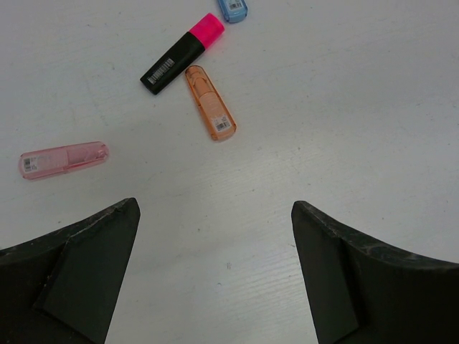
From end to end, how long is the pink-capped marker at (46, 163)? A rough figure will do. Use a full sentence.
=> In the real world, the longest dimension of the pink-capped marker at (46, 163) is about 9 centimeters.
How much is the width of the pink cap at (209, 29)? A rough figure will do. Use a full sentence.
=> The pink cap at (209, 29) is roughly 3 centimeters across.
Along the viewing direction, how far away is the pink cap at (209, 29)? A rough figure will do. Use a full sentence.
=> The camera depth at the pink cap at (209, 29) is 30 centimeters.
